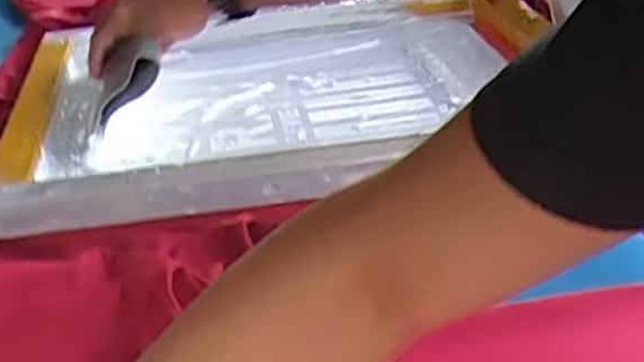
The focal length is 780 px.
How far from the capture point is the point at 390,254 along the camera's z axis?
31.2 centimetres

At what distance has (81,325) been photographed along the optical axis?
519 mm

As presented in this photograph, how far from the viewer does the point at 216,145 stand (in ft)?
2.54

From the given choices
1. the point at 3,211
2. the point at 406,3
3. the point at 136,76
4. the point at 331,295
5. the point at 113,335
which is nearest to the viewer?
the point at 331,295

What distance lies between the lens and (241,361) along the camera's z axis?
1.069 feet

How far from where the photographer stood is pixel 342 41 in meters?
0.99

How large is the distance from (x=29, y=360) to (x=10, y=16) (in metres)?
0.81

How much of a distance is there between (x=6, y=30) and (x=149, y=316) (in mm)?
786

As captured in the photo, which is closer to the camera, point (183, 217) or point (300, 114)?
point (183, 217)

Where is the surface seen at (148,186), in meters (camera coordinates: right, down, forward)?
(-0.148, 0.004, 0.654)

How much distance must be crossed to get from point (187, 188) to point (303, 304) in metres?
0.35

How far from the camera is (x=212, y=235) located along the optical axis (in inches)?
23.24

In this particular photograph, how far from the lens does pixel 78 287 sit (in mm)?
550

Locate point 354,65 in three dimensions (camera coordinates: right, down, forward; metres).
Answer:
(0.037, -0.134, 0.919)

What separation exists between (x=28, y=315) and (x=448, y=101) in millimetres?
481

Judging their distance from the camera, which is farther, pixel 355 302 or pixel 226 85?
pixel 226 85

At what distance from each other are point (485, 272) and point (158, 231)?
370 millimetres

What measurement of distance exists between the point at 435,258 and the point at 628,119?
8.4 centimetres

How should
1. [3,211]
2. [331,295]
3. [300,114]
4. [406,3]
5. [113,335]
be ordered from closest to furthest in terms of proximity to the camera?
[331,295] → [113,335] → [3,211] → [300,114] → [406,3]

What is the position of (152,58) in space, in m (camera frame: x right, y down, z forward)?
(-0.155, -0.112, 0.706)

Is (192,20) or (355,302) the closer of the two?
(355,302)

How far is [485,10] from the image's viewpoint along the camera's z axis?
3.288 ft

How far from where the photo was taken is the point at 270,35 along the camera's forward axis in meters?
1.01
